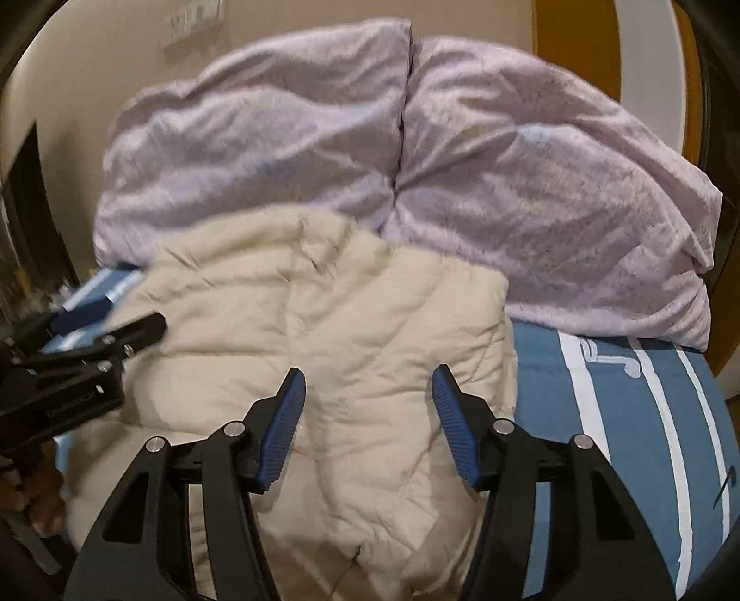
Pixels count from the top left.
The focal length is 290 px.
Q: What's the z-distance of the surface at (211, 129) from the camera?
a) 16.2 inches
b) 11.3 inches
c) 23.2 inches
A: b
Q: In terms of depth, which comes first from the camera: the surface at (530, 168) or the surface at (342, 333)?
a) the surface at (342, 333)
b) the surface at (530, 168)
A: a
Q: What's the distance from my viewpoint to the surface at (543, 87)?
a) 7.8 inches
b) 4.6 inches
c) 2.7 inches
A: a
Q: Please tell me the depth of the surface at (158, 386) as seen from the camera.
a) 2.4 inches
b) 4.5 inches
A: b
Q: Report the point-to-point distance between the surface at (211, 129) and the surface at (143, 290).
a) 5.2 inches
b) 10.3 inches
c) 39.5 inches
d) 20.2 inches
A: b
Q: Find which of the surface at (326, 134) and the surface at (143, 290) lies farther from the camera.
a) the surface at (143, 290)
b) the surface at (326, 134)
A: b
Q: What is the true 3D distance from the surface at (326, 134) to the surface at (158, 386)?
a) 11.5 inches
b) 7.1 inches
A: a
